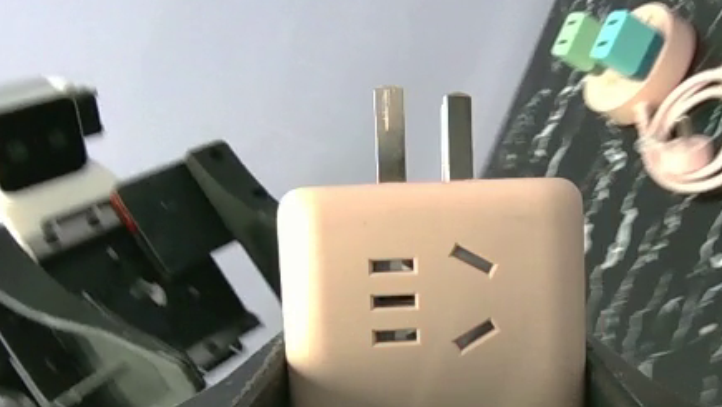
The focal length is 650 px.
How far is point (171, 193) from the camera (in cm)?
31.8
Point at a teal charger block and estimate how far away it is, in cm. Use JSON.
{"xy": [628, 45], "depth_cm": 51.4}
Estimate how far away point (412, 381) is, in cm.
11.6
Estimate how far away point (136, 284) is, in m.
0.300
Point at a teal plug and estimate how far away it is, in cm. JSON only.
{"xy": [580, 32], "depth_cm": 56.0}
